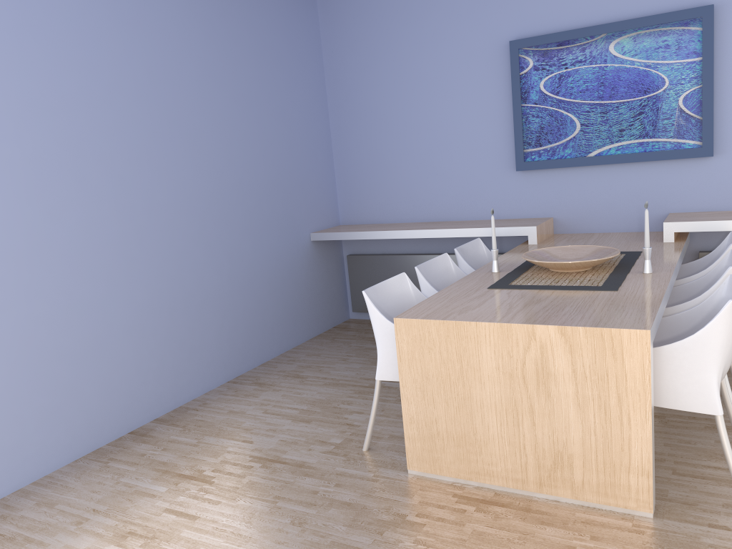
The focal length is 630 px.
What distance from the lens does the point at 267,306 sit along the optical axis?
4.65m

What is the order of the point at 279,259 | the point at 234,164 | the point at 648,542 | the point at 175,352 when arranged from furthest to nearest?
the point at 279,259
the point at 234,164
the point at 175,352
the point at 648,542

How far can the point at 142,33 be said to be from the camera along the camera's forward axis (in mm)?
3652

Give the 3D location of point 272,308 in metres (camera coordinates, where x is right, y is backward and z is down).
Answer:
(-0.69, -4.70, 0.25)

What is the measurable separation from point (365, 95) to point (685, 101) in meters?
2.34

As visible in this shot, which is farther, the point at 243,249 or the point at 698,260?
the point at 243,249

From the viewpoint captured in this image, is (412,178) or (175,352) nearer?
(175,352)

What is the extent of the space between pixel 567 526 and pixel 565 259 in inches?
61.2

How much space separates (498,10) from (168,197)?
2636 mm

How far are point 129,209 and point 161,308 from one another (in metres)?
0.62

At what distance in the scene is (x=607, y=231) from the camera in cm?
443

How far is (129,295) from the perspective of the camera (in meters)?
3.58

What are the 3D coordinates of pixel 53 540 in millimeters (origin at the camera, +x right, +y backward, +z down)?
(-1266, -2572, 1077)

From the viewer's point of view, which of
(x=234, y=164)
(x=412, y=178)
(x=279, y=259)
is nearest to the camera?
(x=234, y=164)

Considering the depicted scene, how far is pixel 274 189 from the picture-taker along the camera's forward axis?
4.72m

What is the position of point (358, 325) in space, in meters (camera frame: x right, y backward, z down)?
(-0.06, -5.40, 0.44)

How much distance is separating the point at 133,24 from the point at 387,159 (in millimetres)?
2210

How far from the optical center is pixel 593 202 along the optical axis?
444cm

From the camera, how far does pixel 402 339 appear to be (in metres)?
2.70

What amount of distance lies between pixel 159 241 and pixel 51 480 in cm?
141

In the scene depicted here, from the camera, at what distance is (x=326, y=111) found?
530 cm

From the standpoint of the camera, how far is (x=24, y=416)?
120 inches
